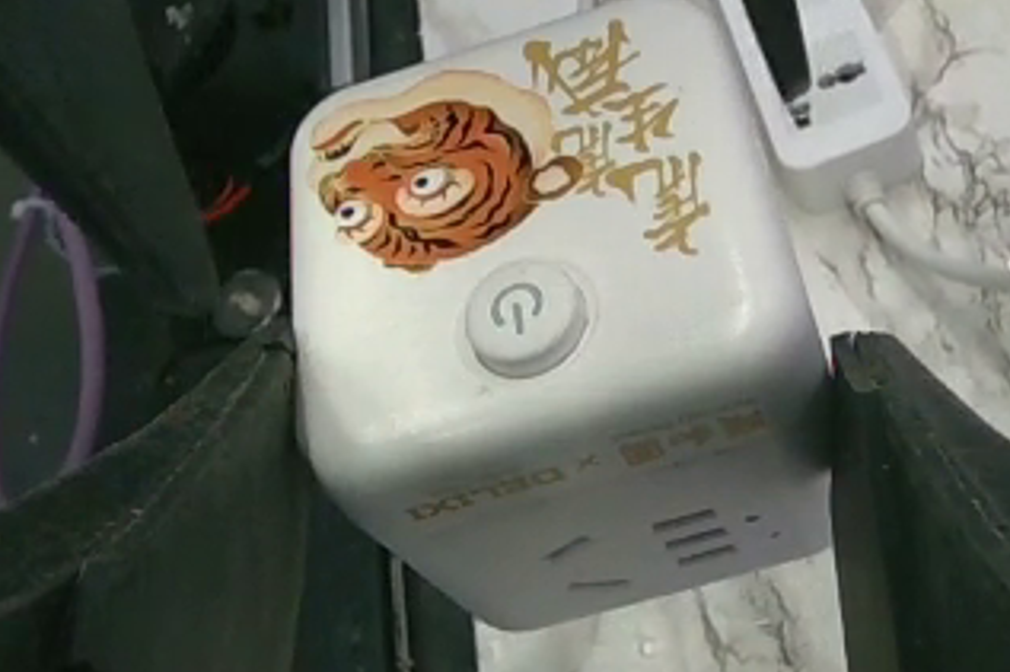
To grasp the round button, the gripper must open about thirteen millimetres.
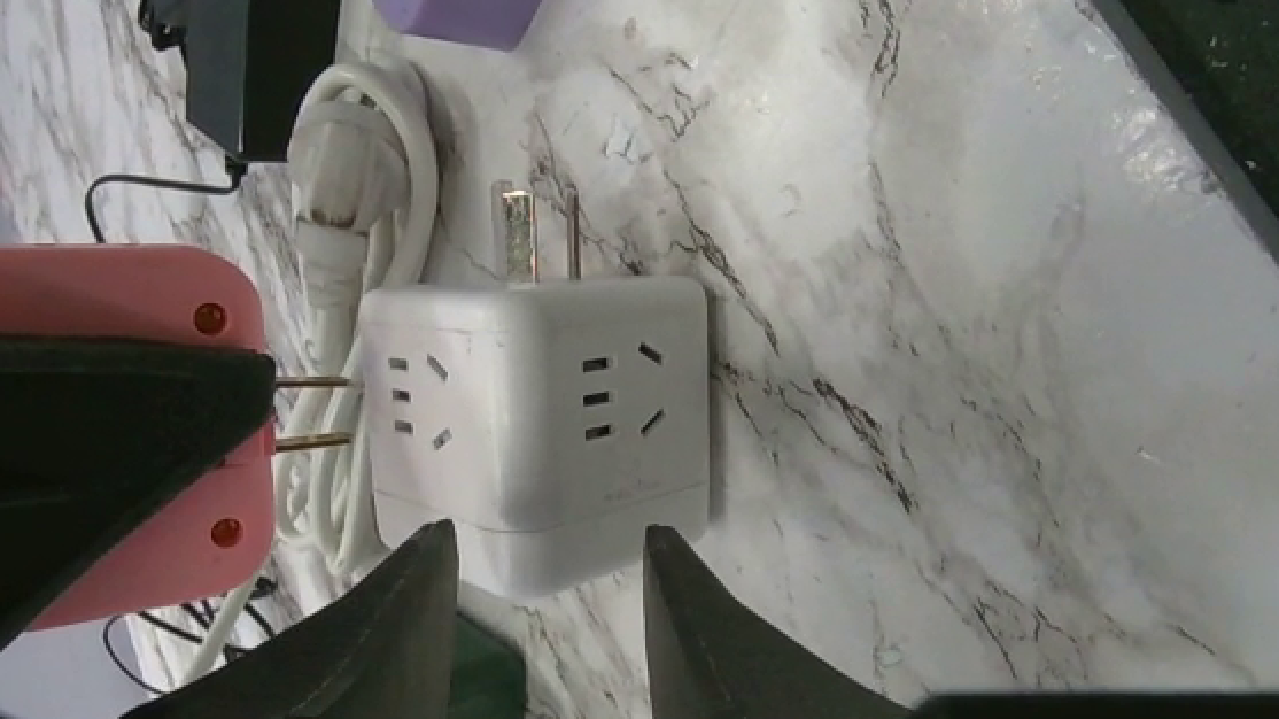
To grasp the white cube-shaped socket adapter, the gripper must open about seventy-one millimetres.
